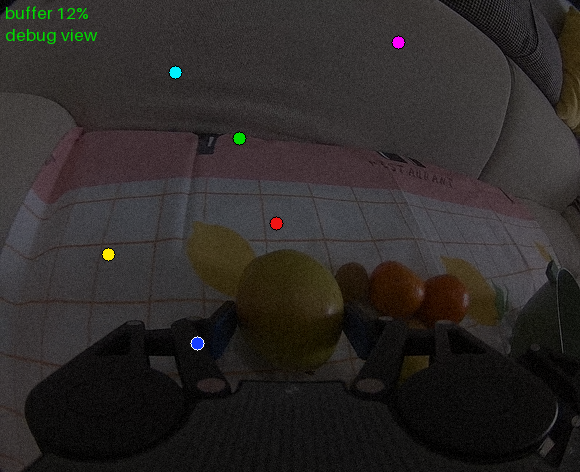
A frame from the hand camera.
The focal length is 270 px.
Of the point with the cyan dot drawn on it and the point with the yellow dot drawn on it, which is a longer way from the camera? Ranking the point with the cyan dot drawn on it and the point with the yellow dot drawn on it by depth, the farther comes out as the point with the cyan dot drawn on it.
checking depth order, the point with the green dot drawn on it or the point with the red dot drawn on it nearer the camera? Between the point with the green dot drawn on it and the point with the red dot drawn on it, the one closer to the camera is the point with the red dot drawn on it.
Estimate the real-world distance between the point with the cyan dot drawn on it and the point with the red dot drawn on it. The 3D distance between the point with the cyan dot drawn on it and the point with the red dot drawn on it comes to 23.1 cm.
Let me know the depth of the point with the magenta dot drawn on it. The camera is separated from the point with the magenta dot drawn on it by 28.4 cm.
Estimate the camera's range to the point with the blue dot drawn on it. The estimated depth of the point with the blue dot drawn on it from the camera is 8.2 cm.
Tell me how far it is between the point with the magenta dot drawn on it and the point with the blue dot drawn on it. A straight line from the point with the magenta dot drawn on it to the point with the blue dot drawn on it would be 41.8 cm long.
